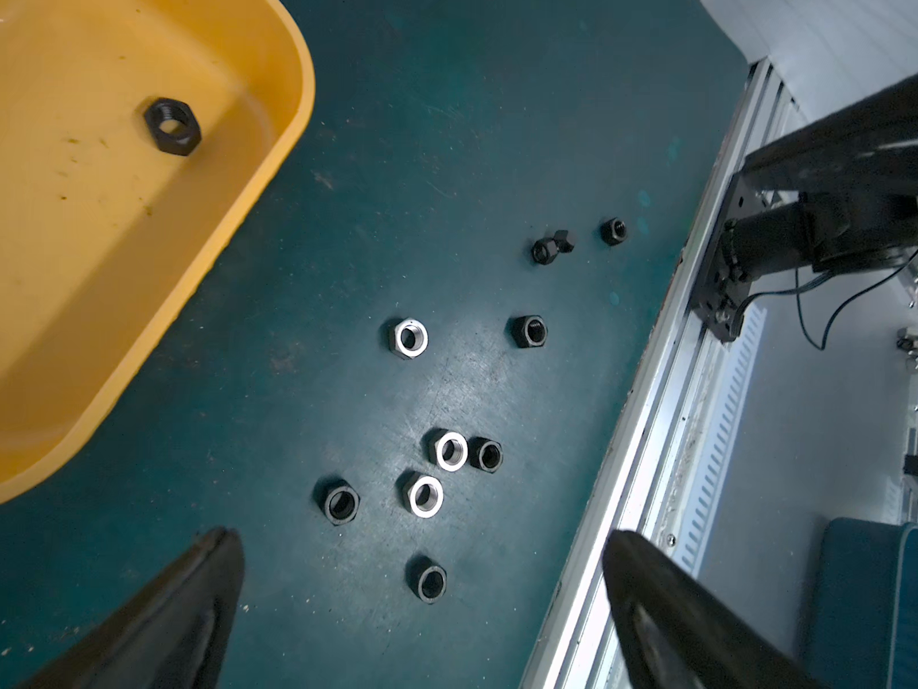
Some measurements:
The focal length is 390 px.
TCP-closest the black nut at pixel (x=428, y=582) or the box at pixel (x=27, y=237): the black nut
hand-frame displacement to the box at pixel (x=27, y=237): left: 19.2 cm, up: 4.2 cm, forward: 12.4 cm
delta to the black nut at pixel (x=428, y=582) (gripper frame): right: 0.3 cm, down: 16.0 cm, forward: 9.3 cm
